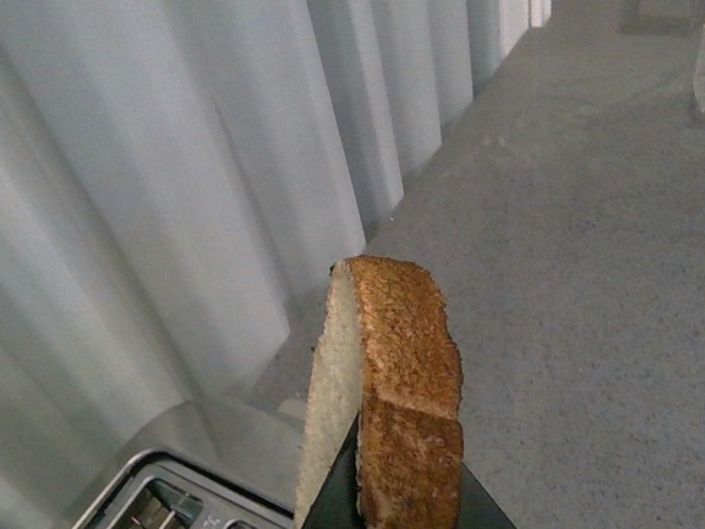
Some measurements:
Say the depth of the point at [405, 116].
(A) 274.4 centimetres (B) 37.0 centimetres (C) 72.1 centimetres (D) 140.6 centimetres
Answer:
C
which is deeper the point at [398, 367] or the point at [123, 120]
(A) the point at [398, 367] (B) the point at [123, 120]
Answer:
B
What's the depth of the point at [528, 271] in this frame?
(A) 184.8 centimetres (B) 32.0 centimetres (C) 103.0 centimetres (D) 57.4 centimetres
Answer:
D
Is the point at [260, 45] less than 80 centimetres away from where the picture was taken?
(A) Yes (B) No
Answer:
A
